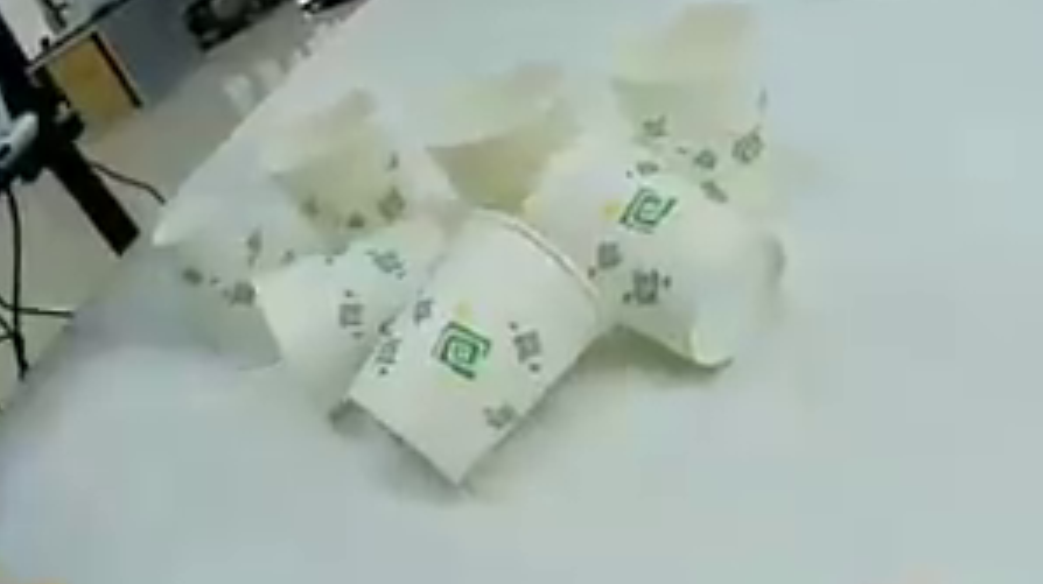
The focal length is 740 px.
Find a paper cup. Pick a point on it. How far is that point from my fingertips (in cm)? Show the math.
Where the fingertips would meet: pixel (525, 557), depth ~ 12.8 cm
Paper cup: pixel (502, 323), depth ~ 24.3 cm
Forward = object depth - fingertip depth = 24.3 - 12.8 = 11.5 cm
Right of the fingertips ~ 0.1 cm
Down from the fingertips ~ -3.3 cm
Total distance = sqrt(forward**2 + right**2 + down**2) = sqrt(11.5**2 + 0.1**2 + (-3.3)**2) = 12.0 cm
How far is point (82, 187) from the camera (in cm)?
65.0
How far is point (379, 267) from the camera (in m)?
0.30
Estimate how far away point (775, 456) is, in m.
0.22
